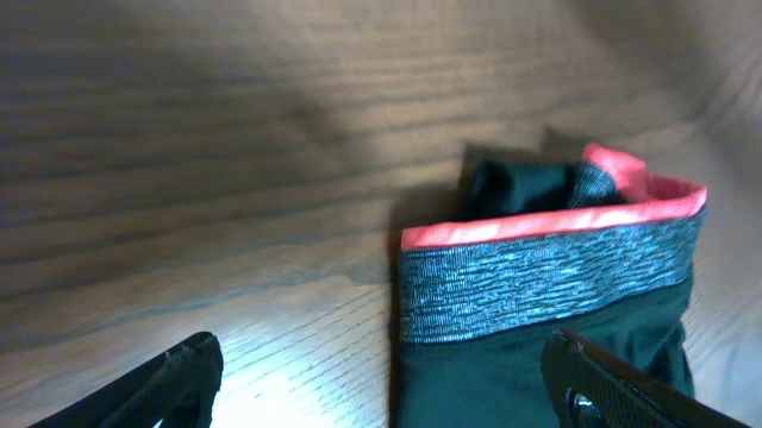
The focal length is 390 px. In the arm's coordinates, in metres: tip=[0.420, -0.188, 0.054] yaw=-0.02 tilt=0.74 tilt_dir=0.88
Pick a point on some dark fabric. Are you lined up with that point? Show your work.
Dark fabric: pixel (472, 376)
Spot straight below the gripper: (302, 316)
Gap right in the picture ≈ 0.068 m
Gap up in the picture ≈ -0.027 m
Picture right, in the arm's axes = (cos(yaw), sin(yaw)) = (cos(-0.02), sin(-0.02)) = (1.000, -0.020)
Picture up, in the arm's axes = (-sin(yaw), cos(yaw)) = (0.020, 1.000)
Move = gap right · picture right + gap up · picture up = 0.068 · (1.000, -0.020) + (-0.027) · (0.020, 1.000) = (0.067, -0.028) m
Goal = tip + move = (0.420, -0.188) + (0.067, -0.028) = (0.487, -0.216) m
Length of the move = √(0.067² + (-0.028)²) = 0.073 m
Lined up (within 0.02 m)? 0.073 ≥ 0.02, so no
